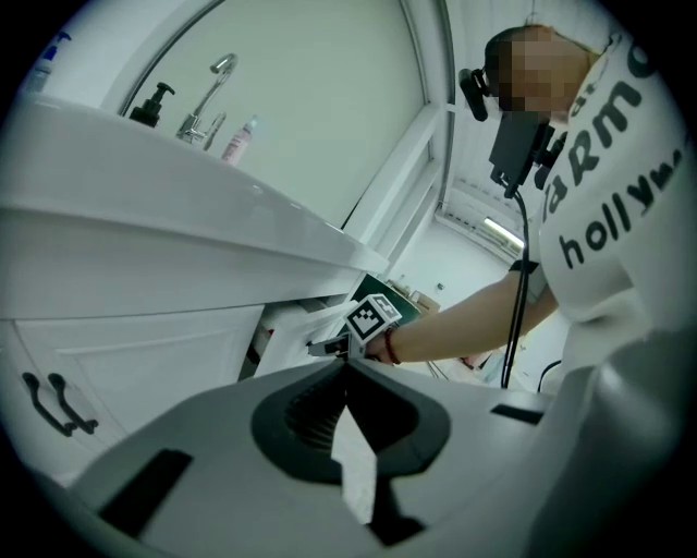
What's the z-distance of the point at [490, 269] from the camera in cm? No need to be exact. Don't use digits.

Two hundred ninety-seven centimetres.

How far is the point at [478, 208] from where the picture was taken in cm? No need to be exact. Don't use digits.

Two hundred forty-one centimetres.

Need to know how much deeper the point at [488, 196] is than the point at [389, 350]. I need it in cm. No need to be exact. Don't use digits.

One hundred seventy-eight centimetres.

